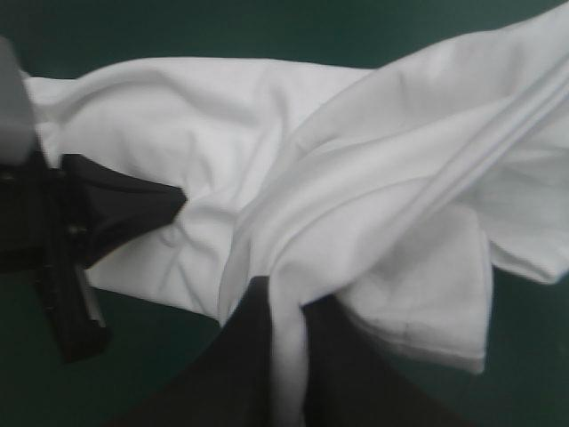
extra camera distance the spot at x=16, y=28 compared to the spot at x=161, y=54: 7.6 cm
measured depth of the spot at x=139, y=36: 32.5 cm
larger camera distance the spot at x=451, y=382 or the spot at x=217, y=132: The spot at x=217, y=132
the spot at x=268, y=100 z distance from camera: 26.3 cm
